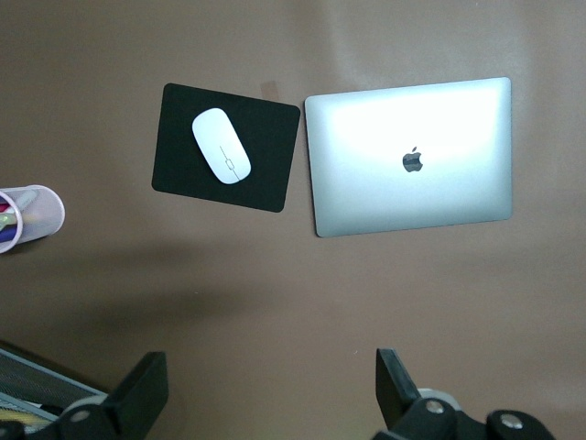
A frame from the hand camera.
does the camera sit more than 40 inches from the pink pen cup at pixel [37, 215]
Answer:
no
Please estimate how far the laptop at pixel [412, 155] lies from the spot at [565, 333]. Round it.
Answer:
15 inches
Is the laptop at pixel [412, 155] in excess of 10 inches from the lens?
Answer:
yes
How far does the camera sit from the spot at [314, 43]? Round it.
Answer:
20 inches
What is the distance between the spot at [138, 340] and the pink pen cup at pixel [37, 215], measured point to point? Round it.
Answer:
10 inches
